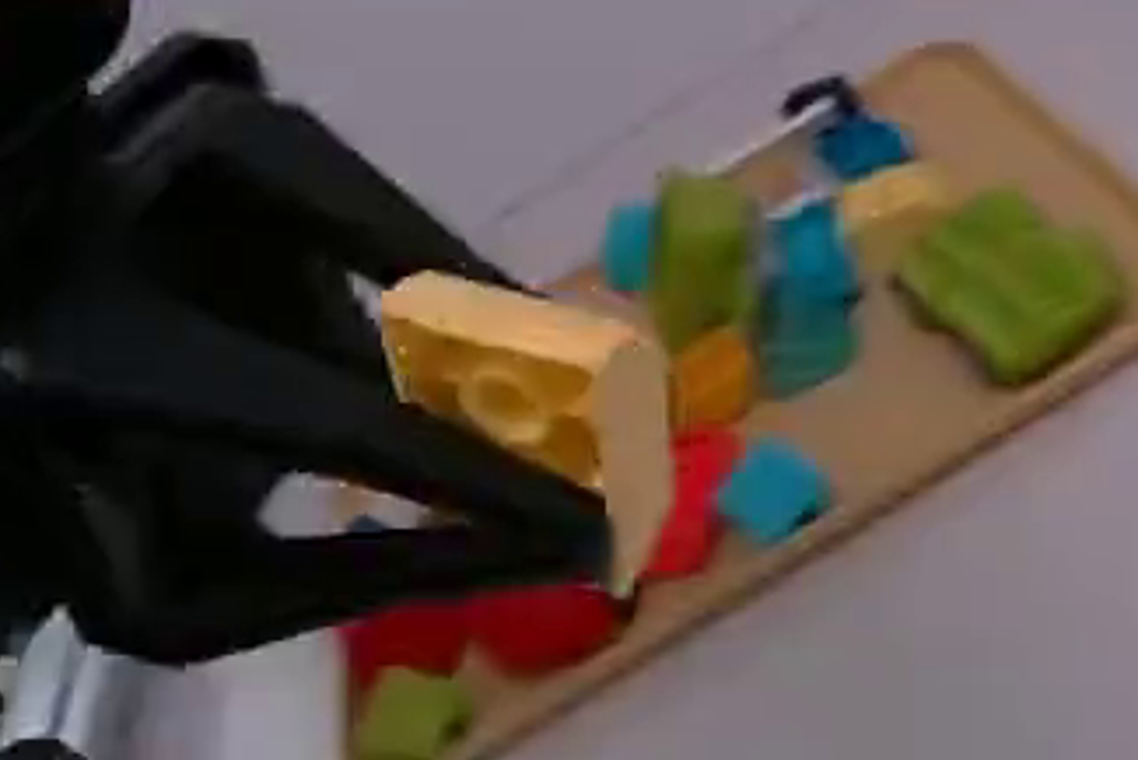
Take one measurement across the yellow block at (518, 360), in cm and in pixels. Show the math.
Physical span ≈ 4.6 cm
Edge pixels: (425, 275), (671, 499)
Span in the image = sqrt((671 - 425)^2 + (499 - 275)^2) = 333 px
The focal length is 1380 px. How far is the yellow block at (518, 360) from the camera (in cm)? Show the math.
Distance from the camera = focal length * physical span / span in the image = 1380 * 4.6 / 333 = 19.1 cm
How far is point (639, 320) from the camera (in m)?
0.667
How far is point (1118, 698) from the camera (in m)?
0.396
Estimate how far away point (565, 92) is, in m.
0.815
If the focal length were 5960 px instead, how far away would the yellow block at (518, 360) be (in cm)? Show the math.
Distance from the camera = focal length * physical span / span in the image = 5960 * 4.6 / 333 = 82.3 cm
